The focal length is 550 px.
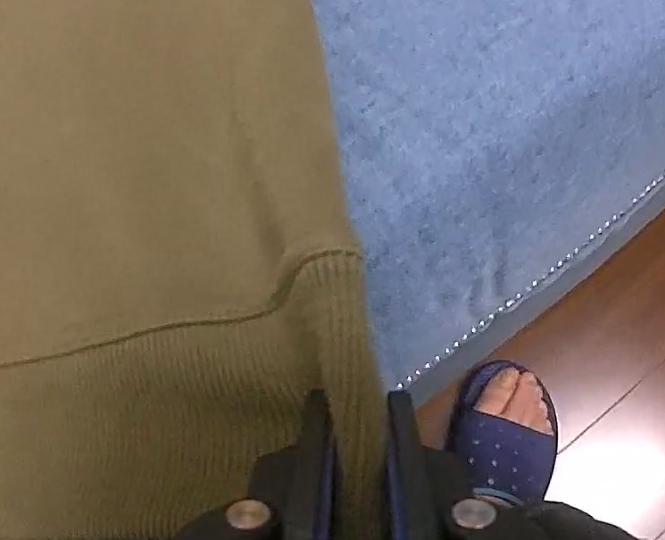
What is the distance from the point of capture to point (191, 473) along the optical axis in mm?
111

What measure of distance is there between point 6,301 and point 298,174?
88 mm

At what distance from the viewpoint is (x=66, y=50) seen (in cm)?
16.6

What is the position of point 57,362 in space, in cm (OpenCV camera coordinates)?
(-6.8, 2.3, 12.2)

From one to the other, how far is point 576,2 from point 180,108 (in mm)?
137

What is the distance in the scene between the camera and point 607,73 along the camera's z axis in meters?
0.151

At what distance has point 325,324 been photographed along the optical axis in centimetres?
10.6

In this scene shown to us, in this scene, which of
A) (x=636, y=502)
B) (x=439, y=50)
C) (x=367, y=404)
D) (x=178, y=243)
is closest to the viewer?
(x=367, y=404)

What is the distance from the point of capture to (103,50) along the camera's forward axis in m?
0.162

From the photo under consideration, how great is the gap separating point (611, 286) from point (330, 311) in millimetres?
580

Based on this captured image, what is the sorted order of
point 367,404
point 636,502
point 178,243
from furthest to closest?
1. point 636,502
2. point 178,243
3. point 367,404

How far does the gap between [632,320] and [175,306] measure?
1.930 ft

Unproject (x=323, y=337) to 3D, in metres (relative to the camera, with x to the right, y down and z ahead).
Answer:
(-0.002, 0.013, 0.106)

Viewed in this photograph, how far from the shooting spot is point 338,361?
104 millimetres

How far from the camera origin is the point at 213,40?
0.500ft

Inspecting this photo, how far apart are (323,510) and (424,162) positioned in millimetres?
101

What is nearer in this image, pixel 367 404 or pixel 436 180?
pixel 367 404

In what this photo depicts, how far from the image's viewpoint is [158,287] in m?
0.124

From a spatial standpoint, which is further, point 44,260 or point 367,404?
point 44,260

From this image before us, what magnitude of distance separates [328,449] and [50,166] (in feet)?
0.385

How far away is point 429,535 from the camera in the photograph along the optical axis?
0.237ft

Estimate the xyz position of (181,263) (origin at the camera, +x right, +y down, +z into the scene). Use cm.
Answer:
(-3.6, -0.1, 12.6)

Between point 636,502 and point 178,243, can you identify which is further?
point 636,502
